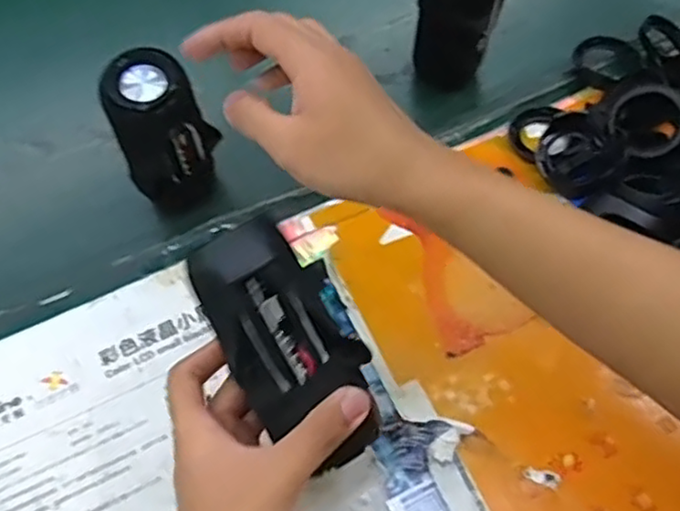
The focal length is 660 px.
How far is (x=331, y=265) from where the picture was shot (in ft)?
1.73

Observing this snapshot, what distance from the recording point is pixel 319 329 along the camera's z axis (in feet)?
1.26

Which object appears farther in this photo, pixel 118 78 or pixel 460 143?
pixel 460 143

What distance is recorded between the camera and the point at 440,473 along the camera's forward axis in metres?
0.45

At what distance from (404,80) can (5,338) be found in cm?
43.1

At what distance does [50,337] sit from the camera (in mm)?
519

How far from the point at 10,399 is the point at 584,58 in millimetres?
581

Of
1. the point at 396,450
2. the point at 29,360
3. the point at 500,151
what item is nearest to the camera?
the point at 396,450

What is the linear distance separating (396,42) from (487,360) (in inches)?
13.98

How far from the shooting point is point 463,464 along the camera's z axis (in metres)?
0.45

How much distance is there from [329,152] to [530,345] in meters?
0.23

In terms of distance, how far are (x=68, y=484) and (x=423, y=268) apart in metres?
0.30

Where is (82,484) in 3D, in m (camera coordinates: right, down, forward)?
(-0.180, 0.158, 0.467)

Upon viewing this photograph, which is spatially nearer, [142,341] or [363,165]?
[363,165]

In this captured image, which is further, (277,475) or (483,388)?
(483,388)

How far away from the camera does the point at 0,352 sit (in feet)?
1.69

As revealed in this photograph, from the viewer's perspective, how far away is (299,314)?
14.98 inches

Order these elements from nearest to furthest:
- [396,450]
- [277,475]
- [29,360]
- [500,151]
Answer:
[277,475] → [396,450] → [29,360] → [500,151]

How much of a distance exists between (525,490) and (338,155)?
252mm

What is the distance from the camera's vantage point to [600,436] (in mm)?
458

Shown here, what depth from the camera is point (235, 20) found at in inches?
15.04

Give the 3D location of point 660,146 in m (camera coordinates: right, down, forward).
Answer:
(0.251, -0.086, 0.523)

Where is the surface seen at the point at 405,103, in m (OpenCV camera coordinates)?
(0.066, -0.156, 0.672)
